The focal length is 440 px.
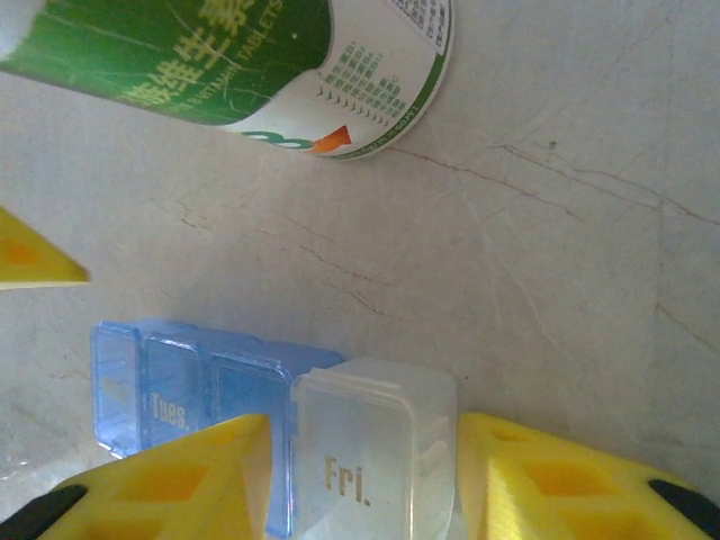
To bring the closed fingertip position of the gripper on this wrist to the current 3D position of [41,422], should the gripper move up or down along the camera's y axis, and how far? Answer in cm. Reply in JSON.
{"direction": "down", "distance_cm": 4.1}

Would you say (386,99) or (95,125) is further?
(95,125)

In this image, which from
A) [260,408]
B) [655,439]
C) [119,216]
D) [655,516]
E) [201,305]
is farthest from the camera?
[119,216]

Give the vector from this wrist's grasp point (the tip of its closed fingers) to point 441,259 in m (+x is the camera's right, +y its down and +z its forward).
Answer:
(0.017, -0.038, 0.003)

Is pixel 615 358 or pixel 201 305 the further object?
pixel 201 305

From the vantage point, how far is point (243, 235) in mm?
130

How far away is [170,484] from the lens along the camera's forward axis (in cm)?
7.1

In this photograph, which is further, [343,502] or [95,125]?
[95,125]

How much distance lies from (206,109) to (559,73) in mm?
63

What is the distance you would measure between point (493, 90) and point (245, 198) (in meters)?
0.07

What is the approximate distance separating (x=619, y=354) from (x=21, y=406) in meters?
0.28

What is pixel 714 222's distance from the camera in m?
0.07

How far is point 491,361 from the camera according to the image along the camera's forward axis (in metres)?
0.09

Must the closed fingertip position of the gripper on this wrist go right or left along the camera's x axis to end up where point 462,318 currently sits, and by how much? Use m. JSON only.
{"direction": "right", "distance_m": 0.021}

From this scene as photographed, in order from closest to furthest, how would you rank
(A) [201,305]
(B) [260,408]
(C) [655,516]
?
(C) [655,516] < (B) [260,408] < (A) [201,305]

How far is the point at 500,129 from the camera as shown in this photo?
8.7cm

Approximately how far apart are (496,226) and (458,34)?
4.1 centimetres

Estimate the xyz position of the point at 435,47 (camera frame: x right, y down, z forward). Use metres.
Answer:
(0.015, -0.042, 0.083)

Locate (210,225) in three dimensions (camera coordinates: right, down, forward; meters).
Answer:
(-0.045, -0.014, 0.138)

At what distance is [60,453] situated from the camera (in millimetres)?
210

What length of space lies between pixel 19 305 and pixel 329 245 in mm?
206

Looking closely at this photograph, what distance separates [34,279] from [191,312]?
62mm

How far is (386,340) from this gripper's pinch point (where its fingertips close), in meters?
0.02

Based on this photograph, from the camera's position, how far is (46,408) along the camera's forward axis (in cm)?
21.6

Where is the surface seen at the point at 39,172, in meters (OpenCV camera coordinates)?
(-0.149, -0.047, 0.207)

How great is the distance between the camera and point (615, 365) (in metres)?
0.08

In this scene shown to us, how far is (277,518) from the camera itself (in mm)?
93
